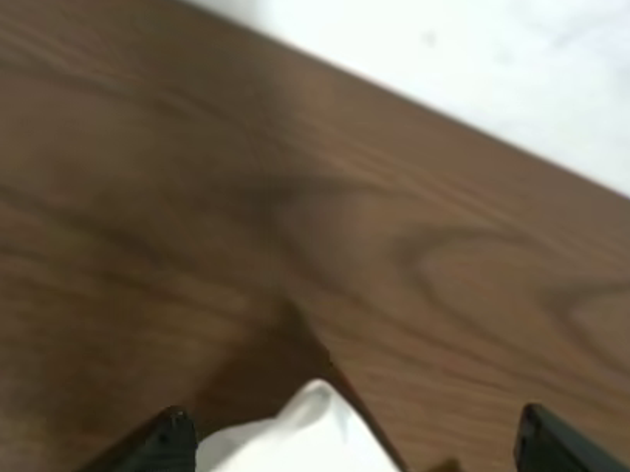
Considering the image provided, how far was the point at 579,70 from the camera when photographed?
27.0cm

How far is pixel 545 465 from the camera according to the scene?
7.7 centimetres

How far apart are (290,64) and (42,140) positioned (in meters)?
0.130

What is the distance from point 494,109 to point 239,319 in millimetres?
203

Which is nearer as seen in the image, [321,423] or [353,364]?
[321,423]

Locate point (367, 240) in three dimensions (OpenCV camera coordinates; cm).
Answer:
(2.8, 0.3, 26.5)

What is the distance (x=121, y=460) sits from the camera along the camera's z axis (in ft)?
0.234

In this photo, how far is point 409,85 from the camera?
0.302 meters

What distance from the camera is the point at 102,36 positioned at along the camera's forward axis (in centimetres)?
24.5

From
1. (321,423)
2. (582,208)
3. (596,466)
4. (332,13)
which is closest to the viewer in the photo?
(596,466)

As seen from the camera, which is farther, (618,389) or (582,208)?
(582,208)

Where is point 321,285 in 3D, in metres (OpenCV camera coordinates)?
(0.003, 0.024, 0.248)

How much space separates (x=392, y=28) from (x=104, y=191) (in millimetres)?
166

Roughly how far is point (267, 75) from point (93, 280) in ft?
0.452

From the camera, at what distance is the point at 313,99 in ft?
0.918

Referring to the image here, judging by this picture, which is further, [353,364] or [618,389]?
[618,389]

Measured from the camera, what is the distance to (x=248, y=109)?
26.2 centimetres

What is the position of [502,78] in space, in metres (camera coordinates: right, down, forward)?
(0.108, -0.090, 0.284)

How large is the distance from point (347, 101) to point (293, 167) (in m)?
0.058

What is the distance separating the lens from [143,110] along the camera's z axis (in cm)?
24.1

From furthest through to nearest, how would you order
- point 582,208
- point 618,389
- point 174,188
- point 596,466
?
1. point 582,208
2. point 618,389
3. point 174,188
4. point 596,466

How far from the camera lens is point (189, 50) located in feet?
0.853

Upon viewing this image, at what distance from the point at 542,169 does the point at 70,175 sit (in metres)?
0.285
